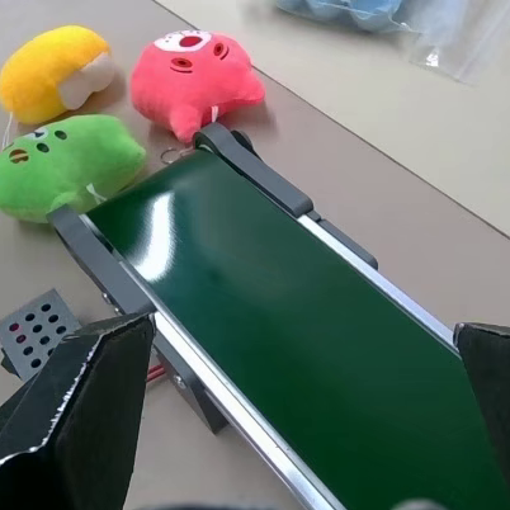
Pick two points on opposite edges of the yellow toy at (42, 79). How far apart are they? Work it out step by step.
Physical size ≈ 9.9 cm
Endpoints: (0, 101), (109, 46)
Size in pixels = √((109 − 0)² + (101 − 46)²) = 122 px
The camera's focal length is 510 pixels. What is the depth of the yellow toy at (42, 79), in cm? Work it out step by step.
Depth = focal length × physical size ÷ size in pixels = 510 × 9.9 ÷ 122 = 41.4 cm
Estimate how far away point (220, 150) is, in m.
0.280
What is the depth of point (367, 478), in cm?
18.0
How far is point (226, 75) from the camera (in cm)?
36.7
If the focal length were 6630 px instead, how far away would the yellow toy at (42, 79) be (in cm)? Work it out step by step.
Depth = focal length × physical size ÷ size in pixels = 6630 × 9.9 ÷ 122 = 538.0 cm
